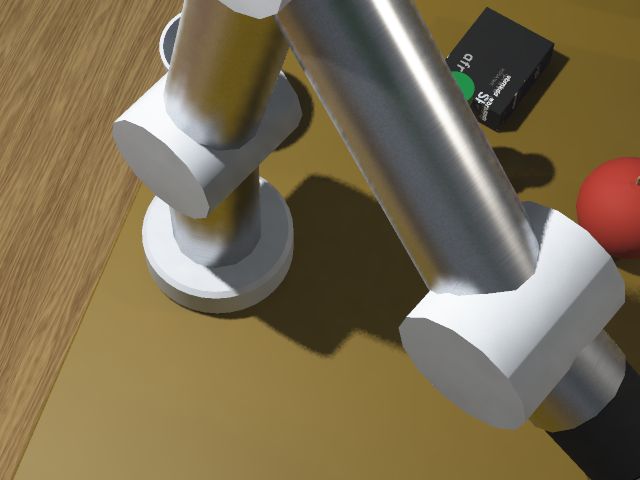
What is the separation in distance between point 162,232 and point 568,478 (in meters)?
0.376

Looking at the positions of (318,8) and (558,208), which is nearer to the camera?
(318,8)

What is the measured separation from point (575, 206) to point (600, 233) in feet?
0.239

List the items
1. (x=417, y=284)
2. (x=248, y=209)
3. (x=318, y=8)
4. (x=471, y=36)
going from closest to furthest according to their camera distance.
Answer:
(x=318, y=8) < (x=248, y=209) < (x=417, y=284) < (x=471, y=36)

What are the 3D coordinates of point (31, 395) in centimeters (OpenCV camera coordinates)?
(-36.6, 19.8, 199.8)

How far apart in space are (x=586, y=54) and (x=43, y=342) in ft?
3.006

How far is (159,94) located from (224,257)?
0.615 feet

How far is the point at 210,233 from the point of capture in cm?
120.8

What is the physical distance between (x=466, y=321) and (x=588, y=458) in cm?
14.6

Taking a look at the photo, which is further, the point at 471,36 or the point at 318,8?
the point at 471,36

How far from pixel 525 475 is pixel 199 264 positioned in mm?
306

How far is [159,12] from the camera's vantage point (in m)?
2.285

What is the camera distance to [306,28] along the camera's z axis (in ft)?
2.775

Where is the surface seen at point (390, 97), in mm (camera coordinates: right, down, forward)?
(38, -78, 856)

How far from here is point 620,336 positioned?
1272 millimetres

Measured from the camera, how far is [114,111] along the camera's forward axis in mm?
2203

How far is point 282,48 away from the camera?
38.17 inches

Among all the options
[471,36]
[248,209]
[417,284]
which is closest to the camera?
[248,209]

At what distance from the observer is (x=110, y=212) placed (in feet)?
6.975

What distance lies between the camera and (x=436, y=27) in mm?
1416

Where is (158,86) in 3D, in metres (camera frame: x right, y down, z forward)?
(-0.114, -0.109, 1.114)

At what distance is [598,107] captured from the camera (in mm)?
1377
